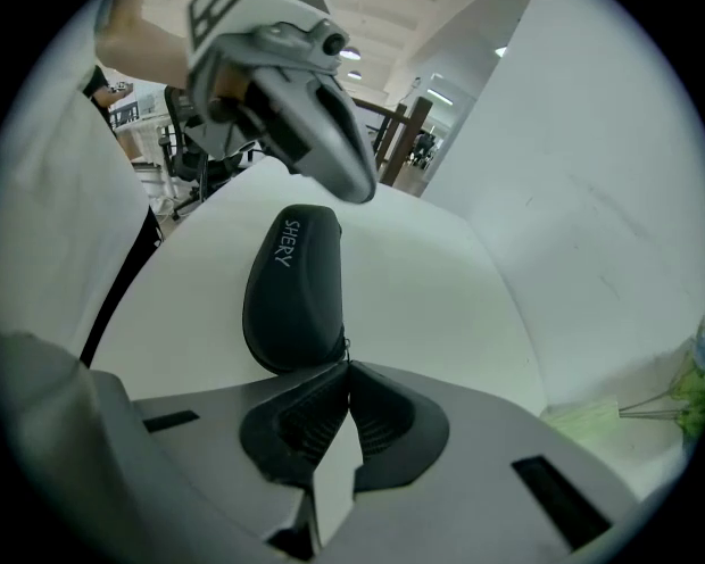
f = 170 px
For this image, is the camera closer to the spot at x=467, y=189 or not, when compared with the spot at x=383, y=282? Nope.
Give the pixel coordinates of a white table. x=444, y=276
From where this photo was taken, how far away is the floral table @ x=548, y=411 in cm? Can't see any floral table.
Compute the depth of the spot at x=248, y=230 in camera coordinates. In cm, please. 18.7
